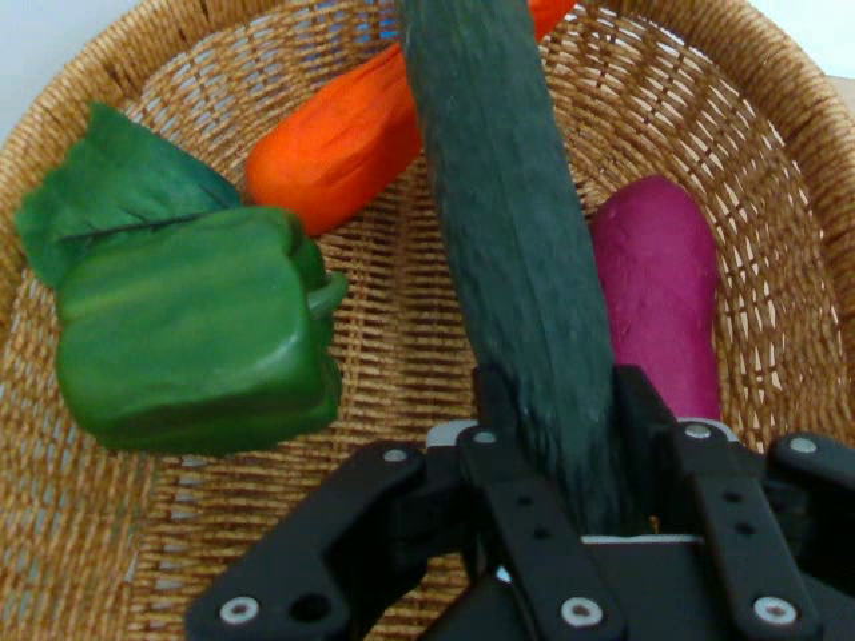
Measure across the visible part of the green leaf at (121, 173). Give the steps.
True span ≈ 6.1 cm
Endpoints: (16, 219), (179, 149)
Span in pixels = √((179 - 16)² + (219 - 149)²) = 177 px
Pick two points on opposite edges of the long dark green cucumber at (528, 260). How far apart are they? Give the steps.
True span ≈ 3.5 cm
Endpoints: (451, 278), (592, 247)
Span in pixels = √((592 - 451)² + (278 - 247)²) = 144 px
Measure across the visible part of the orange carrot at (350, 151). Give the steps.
True span ≈ 4.0 cm
Endpoints: (307, 100), (381, 188)
Span in pixels = √((381 - 307)² + (188 - 100)²) = 115 px
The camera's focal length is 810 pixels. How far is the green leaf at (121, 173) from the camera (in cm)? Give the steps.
Distance from the camera = focal length × true span / span in pixels = 810 × 6.1 / 177 = 27.9 cm
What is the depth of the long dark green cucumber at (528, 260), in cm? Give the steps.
Distance from the camera = focal length × true span / span in pixels = 810 × 3.5 / 144 = 19.7 cm
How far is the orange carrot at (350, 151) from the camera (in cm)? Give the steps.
Distance from the camera = focal length × true span / span in pixels = 810 × 4.0 / 115 = 28.2 cm
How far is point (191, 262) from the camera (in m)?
0.249
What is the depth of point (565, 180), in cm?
19.6
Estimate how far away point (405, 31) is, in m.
0.218
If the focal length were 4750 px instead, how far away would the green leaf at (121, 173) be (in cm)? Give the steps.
Distance from the camera = focal length × true span / span in pixels = 4750 × 6.1 / 177 = 163.7 cm
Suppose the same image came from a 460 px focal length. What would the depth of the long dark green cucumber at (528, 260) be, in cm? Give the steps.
Distance from the camera = focal length × true span / span in pixels = 460 × 3.5 / 144 = 11.2 cm
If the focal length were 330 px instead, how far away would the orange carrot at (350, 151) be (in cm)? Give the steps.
Distance from the camera = focal length × true span / span in pixels = 330 × 4.0 / 115 = 11.5 cm
